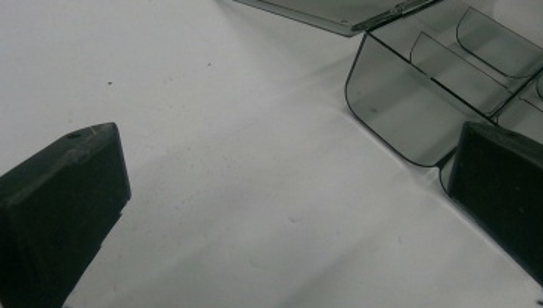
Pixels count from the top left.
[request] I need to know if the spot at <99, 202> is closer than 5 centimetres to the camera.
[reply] No
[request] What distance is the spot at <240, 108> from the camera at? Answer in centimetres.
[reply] 16 centimetres
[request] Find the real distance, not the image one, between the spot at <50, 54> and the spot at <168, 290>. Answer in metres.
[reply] 0.14 metres
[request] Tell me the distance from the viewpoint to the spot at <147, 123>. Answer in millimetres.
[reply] 149 millimetres
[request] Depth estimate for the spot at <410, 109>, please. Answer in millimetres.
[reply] 150 millimetres
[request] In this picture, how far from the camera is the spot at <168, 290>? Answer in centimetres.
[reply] 11 centimetres
